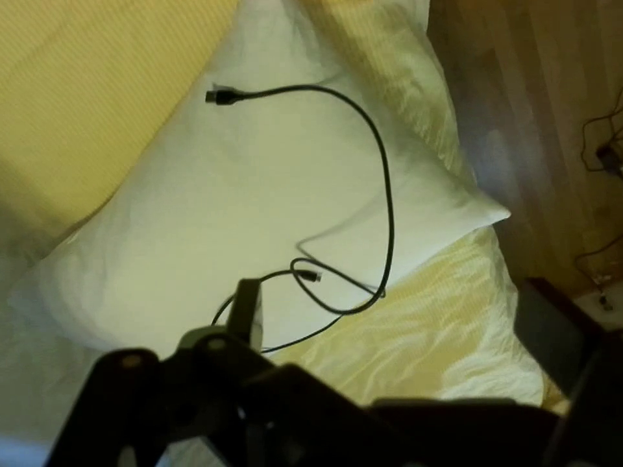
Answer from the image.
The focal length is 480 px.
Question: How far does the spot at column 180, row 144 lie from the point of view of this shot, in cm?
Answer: 54.7cm.

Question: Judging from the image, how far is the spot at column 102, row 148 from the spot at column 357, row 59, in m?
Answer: 0.382m.

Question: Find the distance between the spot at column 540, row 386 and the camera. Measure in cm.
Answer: 114.4cm.

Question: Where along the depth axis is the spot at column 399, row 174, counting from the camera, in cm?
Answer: 55.4cm.

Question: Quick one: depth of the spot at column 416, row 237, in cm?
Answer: 61.5cm.

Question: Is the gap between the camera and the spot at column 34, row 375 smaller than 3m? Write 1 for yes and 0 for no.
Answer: 1

